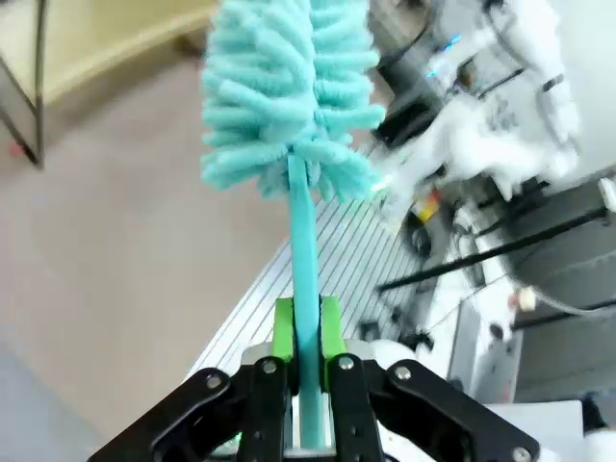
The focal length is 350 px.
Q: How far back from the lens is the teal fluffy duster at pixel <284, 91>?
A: ~5.0in
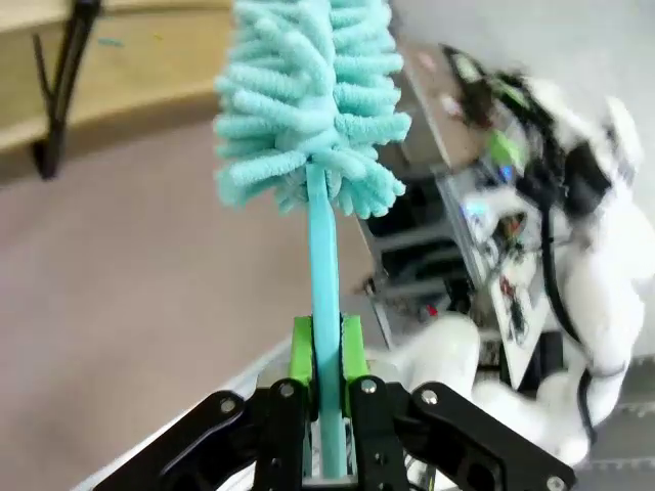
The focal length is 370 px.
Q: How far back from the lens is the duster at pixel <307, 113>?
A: ~5.0in
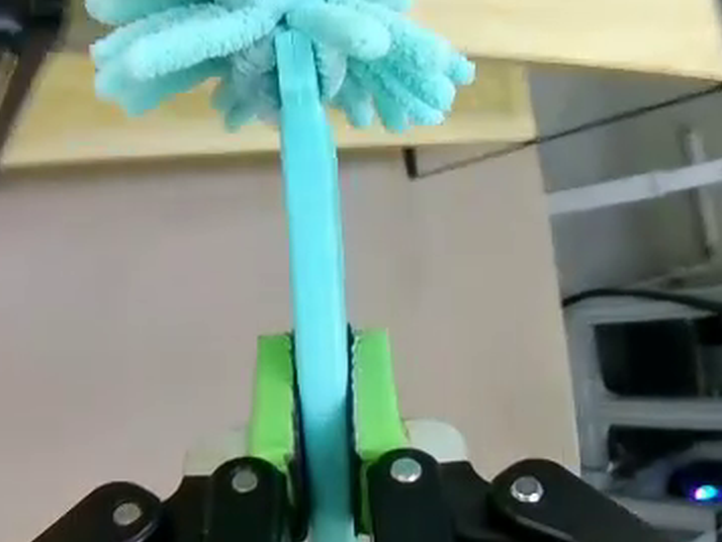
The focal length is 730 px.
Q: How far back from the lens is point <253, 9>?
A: ~5.1in
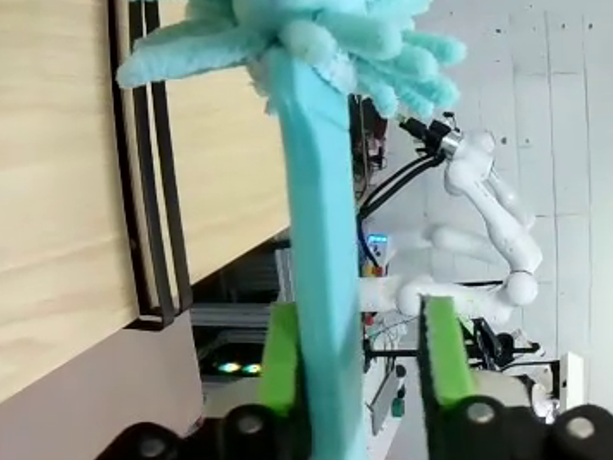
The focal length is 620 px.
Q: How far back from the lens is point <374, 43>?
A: ~4.9in
